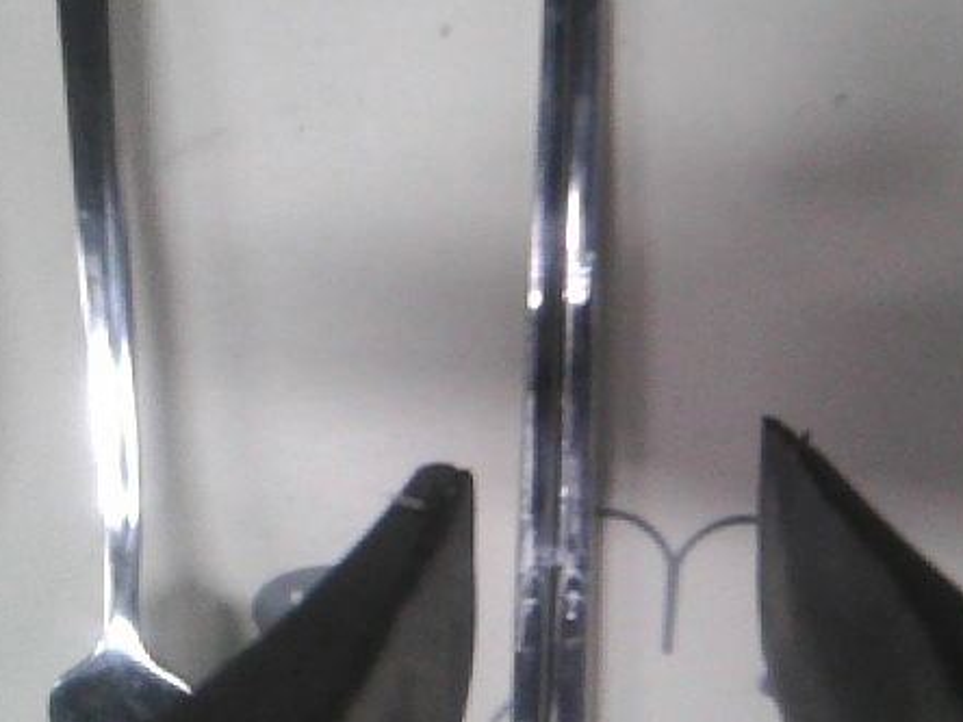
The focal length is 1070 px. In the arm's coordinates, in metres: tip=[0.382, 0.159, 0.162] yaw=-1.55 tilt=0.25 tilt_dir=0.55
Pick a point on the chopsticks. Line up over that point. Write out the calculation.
Chopsticks: pixel (569, 295)
Where the gripper would land: (665, 416)
Gap right in the image ~ -0.014 m
Gap up in the image ~ 0.019 m
Image right, in the arm's axes = (cos(yaw), sin(yaw)) = (cos(-1.55), sin(-1.55)) = (0.021, -1.000)
Image up, in the arm's axes = (-sin(yaw), cos(yaw)) = (1.000, 0.021)
Move = gap right * image right + gap up * image up = -0.014 * (0.021, -1.000) + 0.019 * (1.000, 0.021) = (0.019, 0.014) m
New position = tip + move = (0.382, 0.159) + (0.019, 0.014) = (0.401, 0.173) m
Distance to move = sqrt(0.019**2 + 0.014**2) = 0.024 m
Lined up to begin with (within 0.02 m)? 0.024 >= 0.02, so no
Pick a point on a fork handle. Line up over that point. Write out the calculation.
Fork handle: pixel (96, 230)
Where the gripper would land: (665, 416)
Gap right in the image ~ -0.082 m
Gap up in the image ~ 0.031 m
Image right, in the arm's axes = (cos(yaw), sin(yaw)) = (cos(-1.55), sin(-1.55)) = (0.021, -1.000)
Image up, in the arm's axes = (-sin(yaw), cos(yaw)) = (1.000, 0.021)
Move = gap right * image right + gap up * image up = -0.082 * (0.021, -1.000) + 0.031 * (1.000, 0.021) = (0.029, 0.083) m
New position = tip + move = (0.382, 0.159) + (0.029, 0.083) = (0.411, 0.242) m
Distance to move = sqrt(0.029**2 + 0.083**2) = 0.088 m
Lined up to begin with (within 0.02 m)? 0.088 >= 0.02, so no
